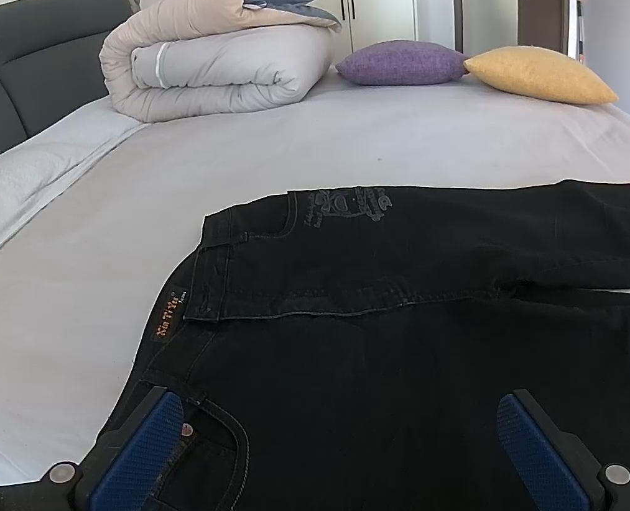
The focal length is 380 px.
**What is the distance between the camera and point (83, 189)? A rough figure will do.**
Roughly 76 cm.

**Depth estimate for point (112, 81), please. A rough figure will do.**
That's 114 cm.

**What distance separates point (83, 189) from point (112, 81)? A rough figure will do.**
Roughly 64 cm.

